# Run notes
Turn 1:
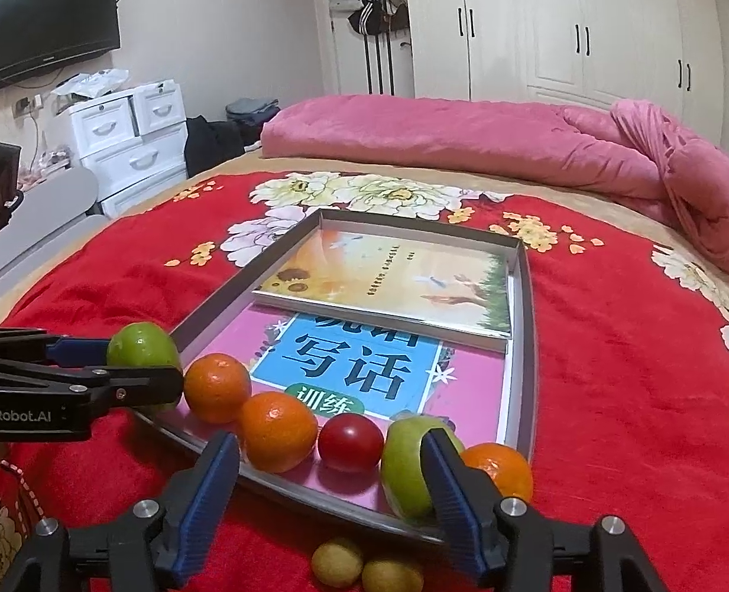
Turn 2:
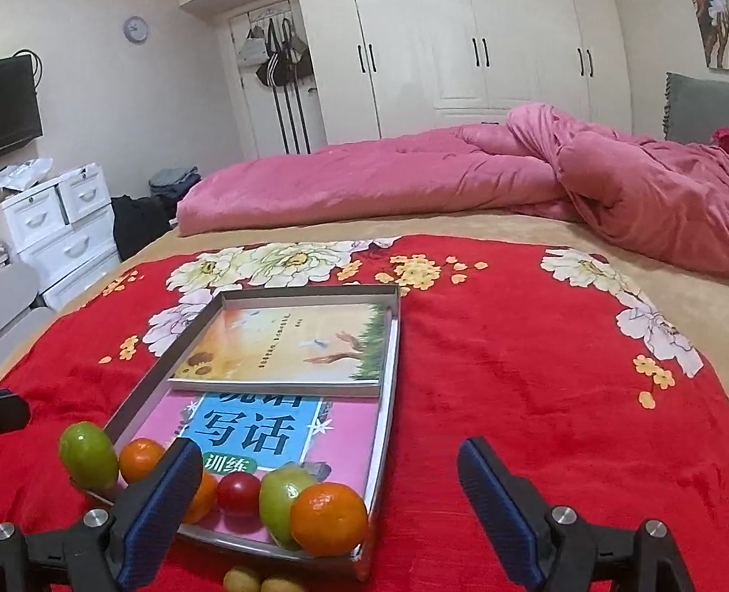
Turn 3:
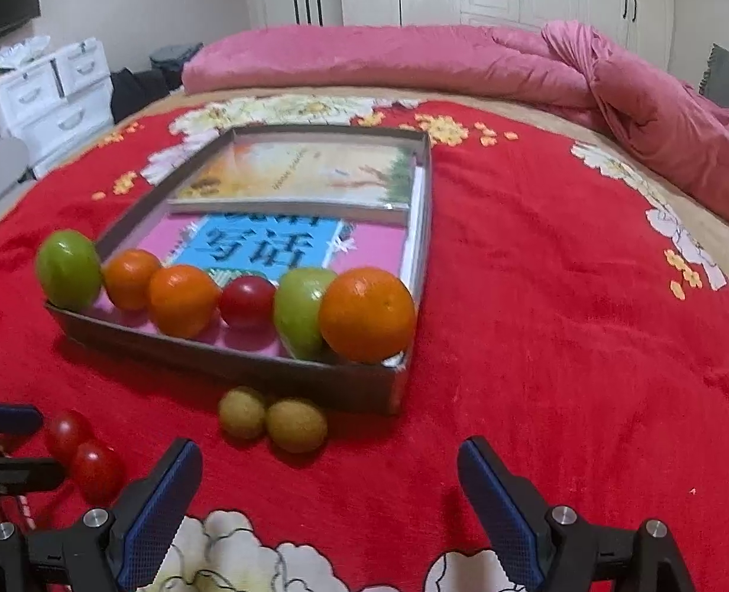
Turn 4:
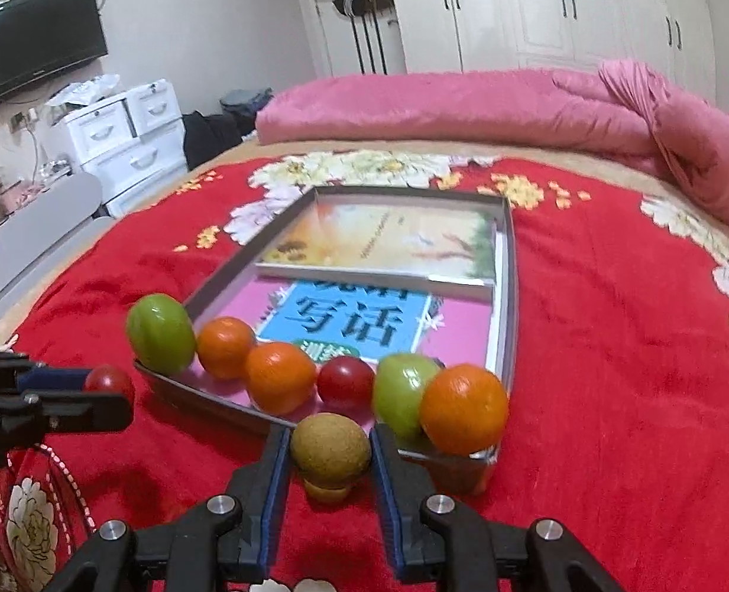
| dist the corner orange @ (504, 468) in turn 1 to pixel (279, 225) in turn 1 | 37 centimeters |
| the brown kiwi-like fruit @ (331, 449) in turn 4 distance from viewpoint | 10 centimeters |
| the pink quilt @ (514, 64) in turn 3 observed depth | 57 centimeters |
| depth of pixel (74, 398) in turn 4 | 11 centimeters |
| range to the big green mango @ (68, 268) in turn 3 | 15 centimeters |
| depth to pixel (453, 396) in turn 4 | 13 centimeters |
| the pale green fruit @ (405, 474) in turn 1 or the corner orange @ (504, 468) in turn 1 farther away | the pale green fruit |
